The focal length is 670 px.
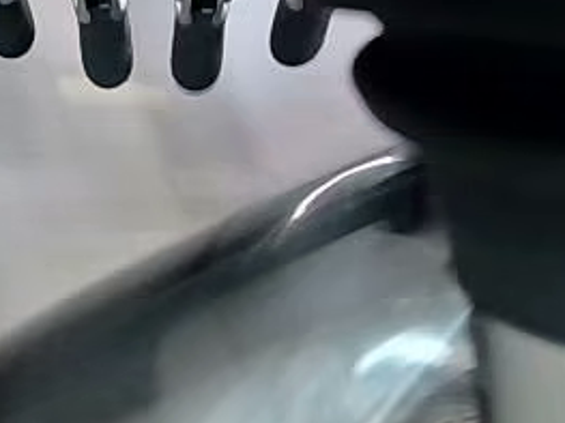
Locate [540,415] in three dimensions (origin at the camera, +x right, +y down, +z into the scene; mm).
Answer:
(45, 36, 133)

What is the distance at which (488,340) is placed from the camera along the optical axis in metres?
0.12

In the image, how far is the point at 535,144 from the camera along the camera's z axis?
73 millimetres

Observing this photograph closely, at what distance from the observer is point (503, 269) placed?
0.302ft

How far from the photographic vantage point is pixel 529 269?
3.45 inches

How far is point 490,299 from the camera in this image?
0.337 ft

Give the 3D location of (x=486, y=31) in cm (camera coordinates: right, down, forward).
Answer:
(2.2, -2.1, 8.0)

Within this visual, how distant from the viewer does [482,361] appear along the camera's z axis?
0.13 m

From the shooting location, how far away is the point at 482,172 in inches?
3.15

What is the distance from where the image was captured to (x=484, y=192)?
8.2 cm

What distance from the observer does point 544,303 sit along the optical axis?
0.09 m
